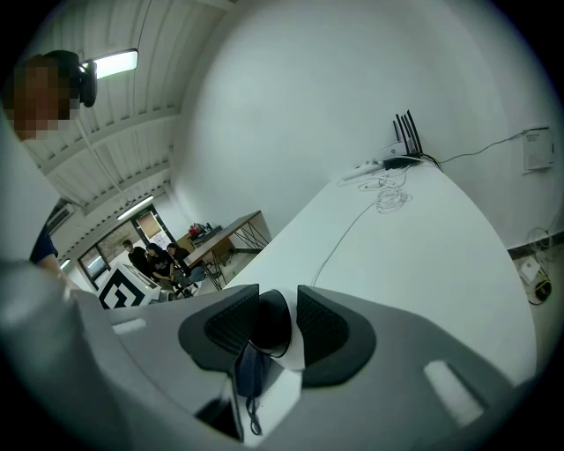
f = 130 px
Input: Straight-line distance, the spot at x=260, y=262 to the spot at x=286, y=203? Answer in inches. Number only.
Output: 36.8
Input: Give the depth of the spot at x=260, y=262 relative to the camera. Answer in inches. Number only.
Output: 16.5
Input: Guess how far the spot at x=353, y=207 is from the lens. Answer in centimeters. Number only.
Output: 40.5
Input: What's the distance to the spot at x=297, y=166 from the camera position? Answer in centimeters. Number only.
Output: 101.9
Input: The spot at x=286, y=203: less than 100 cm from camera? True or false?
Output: false
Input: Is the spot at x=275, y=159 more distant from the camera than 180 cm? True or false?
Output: false
